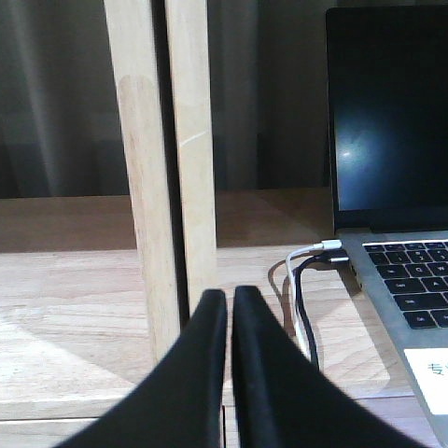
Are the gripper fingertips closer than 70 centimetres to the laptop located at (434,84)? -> Yes
